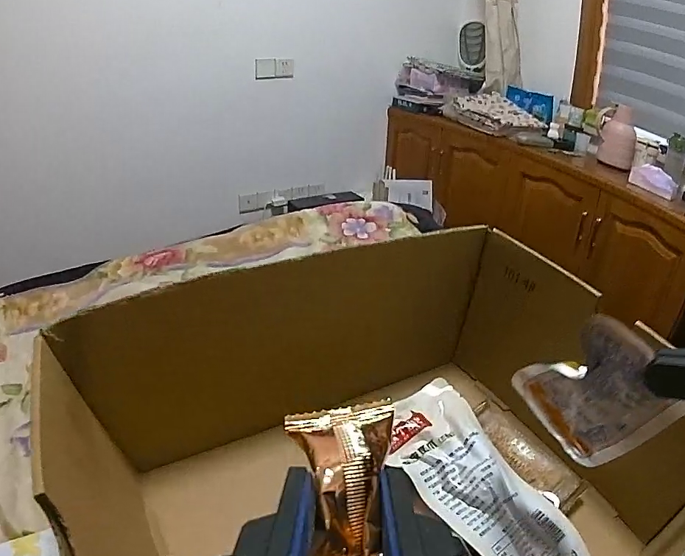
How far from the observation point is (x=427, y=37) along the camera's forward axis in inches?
79.04

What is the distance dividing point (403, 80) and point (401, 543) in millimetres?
2196

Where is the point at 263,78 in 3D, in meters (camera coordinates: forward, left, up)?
(1.758, 0.326, 0.852)

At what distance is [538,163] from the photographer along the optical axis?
4.741 ft

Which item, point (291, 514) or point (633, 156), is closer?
point (291, 514)

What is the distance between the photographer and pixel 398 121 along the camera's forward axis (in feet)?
6.786

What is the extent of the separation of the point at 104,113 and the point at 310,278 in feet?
5.413

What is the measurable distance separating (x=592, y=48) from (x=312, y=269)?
1.884 m

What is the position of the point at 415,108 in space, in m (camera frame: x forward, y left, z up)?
(1.985, -0.329, 0.797)

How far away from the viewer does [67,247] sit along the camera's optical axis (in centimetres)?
162.5

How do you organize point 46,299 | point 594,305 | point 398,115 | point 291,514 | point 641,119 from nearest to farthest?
1. point 291,514
2. point 594,305
3. point 46,299
4. point 641,119
5. point 398,115

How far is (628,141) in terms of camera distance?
1.313 meters

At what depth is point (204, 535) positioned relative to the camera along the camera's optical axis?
8.79 inches

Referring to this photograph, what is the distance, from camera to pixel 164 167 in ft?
5.656

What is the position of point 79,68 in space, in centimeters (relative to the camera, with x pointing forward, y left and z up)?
(135.2, 95.5, 83.2)

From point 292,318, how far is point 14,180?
67.55 inches

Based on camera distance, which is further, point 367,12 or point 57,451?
point 367,12

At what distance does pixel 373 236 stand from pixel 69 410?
1.096 m

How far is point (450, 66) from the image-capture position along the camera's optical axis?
195.5 cm

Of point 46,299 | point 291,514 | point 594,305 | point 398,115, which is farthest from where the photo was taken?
point 398,115

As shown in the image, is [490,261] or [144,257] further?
[144,257]

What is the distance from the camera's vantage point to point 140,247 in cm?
181.3

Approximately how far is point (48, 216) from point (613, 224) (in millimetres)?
2016
